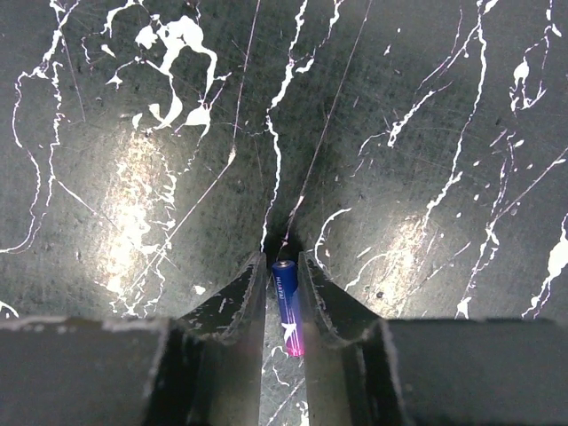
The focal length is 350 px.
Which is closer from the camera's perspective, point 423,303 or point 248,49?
point 248,49

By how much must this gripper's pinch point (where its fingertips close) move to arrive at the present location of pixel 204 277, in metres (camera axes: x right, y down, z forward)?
(-0.035, 0.007, 0.004)

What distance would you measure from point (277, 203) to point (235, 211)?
0.70 inches

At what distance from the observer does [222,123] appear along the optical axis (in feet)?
0.453

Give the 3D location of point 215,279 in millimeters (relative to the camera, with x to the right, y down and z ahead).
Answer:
(-32, 28, 154)

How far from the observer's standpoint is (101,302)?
0.153 meters

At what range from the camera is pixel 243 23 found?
0.426 feet

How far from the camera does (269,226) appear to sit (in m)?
0.149

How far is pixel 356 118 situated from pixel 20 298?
0.537 ft

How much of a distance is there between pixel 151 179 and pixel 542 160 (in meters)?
0.167

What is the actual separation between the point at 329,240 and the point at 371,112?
5.6cm

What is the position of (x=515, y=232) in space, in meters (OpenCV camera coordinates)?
(0.103, 0.007, 0.156)

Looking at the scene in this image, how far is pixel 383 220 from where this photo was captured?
0.151m

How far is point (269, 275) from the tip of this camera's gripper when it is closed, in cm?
1.1

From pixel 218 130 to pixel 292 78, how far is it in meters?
0.035

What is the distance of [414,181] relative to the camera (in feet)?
0.485

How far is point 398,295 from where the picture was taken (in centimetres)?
16.1

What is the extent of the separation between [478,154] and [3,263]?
20.8cm

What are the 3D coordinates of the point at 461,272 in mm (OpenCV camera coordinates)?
(80, 26, 160)

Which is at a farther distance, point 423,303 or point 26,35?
point 423,303

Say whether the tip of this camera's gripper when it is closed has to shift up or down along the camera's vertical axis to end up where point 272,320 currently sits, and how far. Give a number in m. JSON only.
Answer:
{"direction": "down", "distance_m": 0.029}

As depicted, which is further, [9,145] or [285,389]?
[285,389]

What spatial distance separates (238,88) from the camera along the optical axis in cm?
13.5

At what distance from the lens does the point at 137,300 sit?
0.154 metres

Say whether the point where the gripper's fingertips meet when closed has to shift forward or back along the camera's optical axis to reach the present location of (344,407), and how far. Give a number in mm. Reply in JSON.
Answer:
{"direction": "back", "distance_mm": 97}
